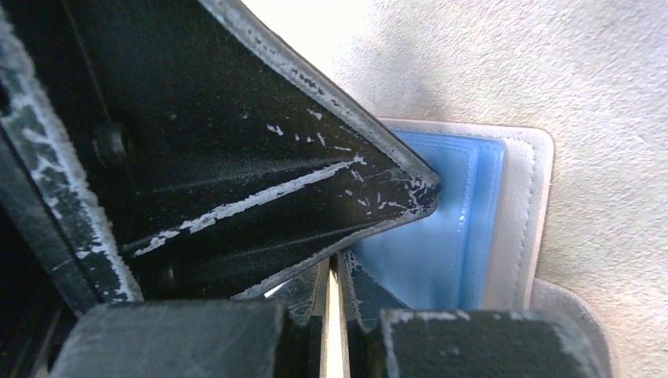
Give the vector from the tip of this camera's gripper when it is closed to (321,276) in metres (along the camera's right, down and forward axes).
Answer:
(-0.004, -0.002, -0.049)

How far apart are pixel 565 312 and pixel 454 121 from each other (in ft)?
0.20

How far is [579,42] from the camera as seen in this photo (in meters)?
0.07

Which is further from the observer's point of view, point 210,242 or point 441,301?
point 441,301

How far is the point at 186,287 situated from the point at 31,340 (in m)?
0.03

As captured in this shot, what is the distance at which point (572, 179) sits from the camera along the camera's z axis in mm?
81

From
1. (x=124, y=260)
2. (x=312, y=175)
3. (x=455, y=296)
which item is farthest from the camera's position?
(x=455, y=296)

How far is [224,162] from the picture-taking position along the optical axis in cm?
6.5

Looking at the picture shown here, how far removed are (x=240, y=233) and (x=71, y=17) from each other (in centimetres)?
4.6

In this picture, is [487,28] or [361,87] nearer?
[487,28]

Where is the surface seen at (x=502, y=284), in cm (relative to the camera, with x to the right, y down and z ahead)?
(4.8, 2.7, 10.1)

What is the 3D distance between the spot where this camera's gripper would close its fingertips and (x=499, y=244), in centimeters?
7.0

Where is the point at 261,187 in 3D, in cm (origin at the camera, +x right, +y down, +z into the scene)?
(-1.6, -0.1, 6.8)

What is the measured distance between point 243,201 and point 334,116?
0.03 metres

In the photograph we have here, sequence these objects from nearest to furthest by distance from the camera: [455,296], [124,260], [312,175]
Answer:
[124,260] → [312,175] → [455,296]

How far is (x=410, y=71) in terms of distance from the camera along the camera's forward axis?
4.22 inches

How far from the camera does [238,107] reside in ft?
0.20

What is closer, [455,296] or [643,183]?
[643,183]

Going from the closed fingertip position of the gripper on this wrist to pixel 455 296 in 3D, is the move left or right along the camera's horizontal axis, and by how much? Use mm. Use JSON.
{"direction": "right", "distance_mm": 40}

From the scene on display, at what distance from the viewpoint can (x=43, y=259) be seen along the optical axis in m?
0.05

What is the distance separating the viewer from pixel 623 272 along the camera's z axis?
0.08 meters

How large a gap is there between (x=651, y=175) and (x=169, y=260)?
0.10 m

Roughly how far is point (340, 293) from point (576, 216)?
6.1 centimetres

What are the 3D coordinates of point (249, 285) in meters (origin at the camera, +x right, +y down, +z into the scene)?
(-0.020, 0.020, 0.076)

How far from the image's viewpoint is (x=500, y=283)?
0.10m

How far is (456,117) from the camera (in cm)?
9.9
